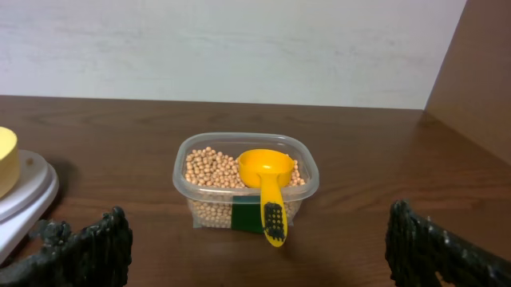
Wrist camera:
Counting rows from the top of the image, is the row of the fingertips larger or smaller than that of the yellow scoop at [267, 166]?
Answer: Larger
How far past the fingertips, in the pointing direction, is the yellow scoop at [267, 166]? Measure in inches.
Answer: Approximately 8.1 in
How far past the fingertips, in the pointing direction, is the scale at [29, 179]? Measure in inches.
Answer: Approximately 7.1 in
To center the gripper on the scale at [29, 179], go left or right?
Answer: Left
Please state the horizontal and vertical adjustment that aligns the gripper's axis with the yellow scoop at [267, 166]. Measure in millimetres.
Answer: 16 mm to the right, 87 mm down
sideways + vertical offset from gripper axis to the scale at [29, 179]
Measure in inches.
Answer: 10.3 in to the left, 3.6 in down
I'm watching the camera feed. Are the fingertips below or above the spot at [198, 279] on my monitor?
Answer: Above
